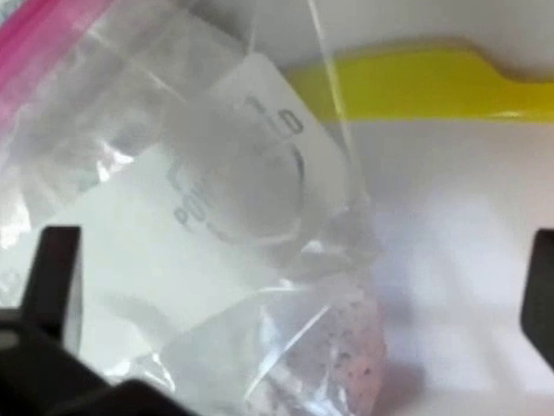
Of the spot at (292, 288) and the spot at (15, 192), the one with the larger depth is the spot at (292, 288).
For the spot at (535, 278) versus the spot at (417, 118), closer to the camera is the spot at (535, 278).
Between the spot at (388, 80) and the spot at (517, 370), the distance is 12.8 cm.
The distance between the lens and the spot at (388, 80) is 27.5 cm.
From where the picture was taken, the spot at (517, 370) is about 33.6 cm away.
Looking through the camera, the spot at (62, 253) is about 14.0 cm away.
